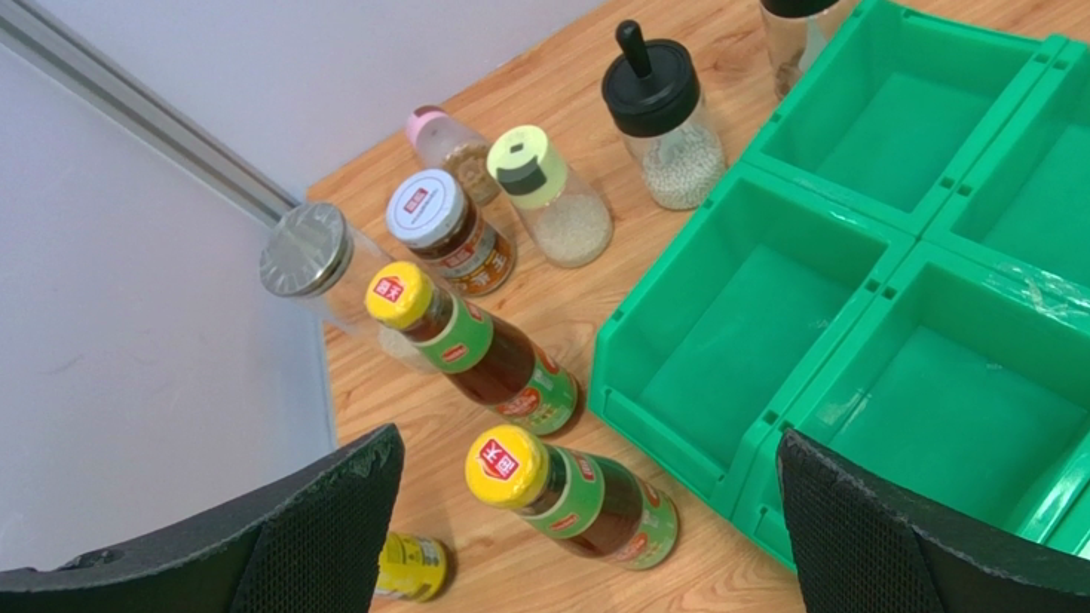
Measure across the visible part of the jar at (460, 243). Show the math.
True span ≈ 10.7 cm
Edges: (401, 184), (501, 284)
Apparent span = sqrt((501 - 401)^2 + (284 - 184)^2) = 141 px
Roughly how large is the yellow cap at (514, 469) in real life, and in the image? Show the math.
True span ≈ 3.4 cm
Edges: (468, 454), (547, 480)
Apparent span = sqrt((547 - 468)^2 + (480 - 454)^2) = 83 px
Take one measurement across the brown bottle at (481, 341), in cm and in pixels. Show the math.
True span ≈ 4.3 cm
Edges: (450, 378), (500, 319)
Apparent span = sqrt((500 - 450)^2 + (378 - 319)^2) = 77 px
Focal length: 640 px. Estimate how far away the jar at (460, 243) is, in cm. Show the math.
Distance = focal length * true span / apparent span = 640 * 10.7 / 141 = 48.6 cm
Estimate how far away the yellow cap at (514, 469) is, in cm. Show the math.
Distance = focal length * true span / apparent span = 640 * 3.4 / 83 = 26.2 cm
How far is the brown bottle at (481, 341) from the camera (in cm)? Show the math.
Distance = focal length * true span / apparent span = 640 * 4.3 / 77 = 35.7 cm
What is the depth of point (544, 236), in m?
0.484
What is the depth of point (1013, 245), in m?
0.390
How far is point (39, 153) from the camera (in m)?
0.460
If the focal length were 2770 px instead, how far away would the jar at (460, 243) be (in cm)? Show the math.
Distance = focal length * true span / apparent span = 2770 * 10.7 / 141 = 210.2 cm
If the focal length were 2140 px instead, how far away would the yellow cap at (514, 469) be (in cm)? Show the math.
Distance = focal length * true span / apparent span = 2140 * 3.4 / 83 = 87.7 cm
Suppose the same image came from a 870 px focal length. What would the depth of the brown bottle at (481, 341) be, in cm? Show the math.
Distance = focal length * true span / apparent span = 870 * 4.3 / 77 = 48.6 cm
